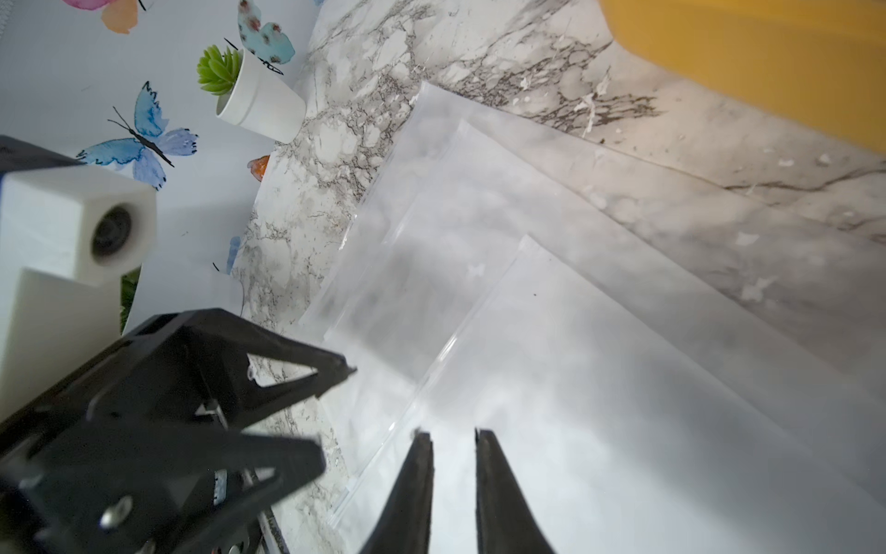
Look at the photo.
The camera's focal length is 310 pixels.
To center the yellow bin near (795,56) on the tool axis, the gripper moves 10.4 centimetres right and 10.1 centimetres up.
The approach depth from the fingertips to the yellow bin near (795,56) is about 4.8 centimetres.
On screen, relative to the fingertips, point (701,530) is lower.
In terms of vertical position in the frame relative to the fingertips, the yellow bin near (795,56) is further up.
